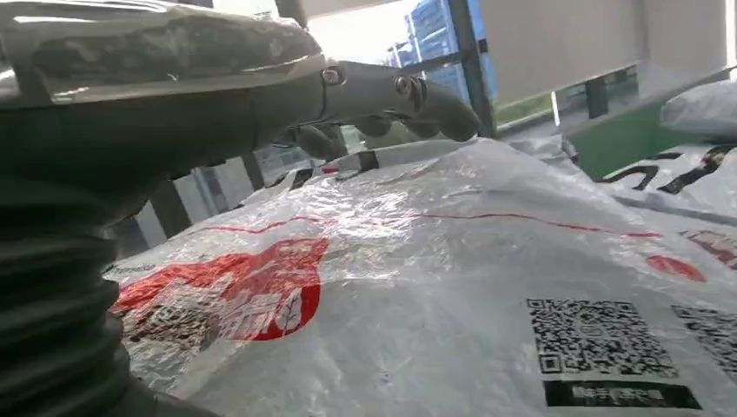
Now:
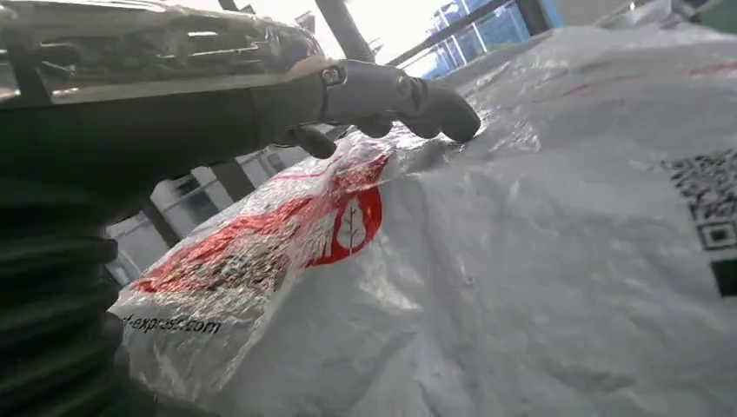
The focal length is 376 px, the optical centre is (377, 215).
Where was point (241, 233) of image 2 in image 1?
[172, 282]
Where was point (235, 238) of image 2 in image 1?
[166, 287]
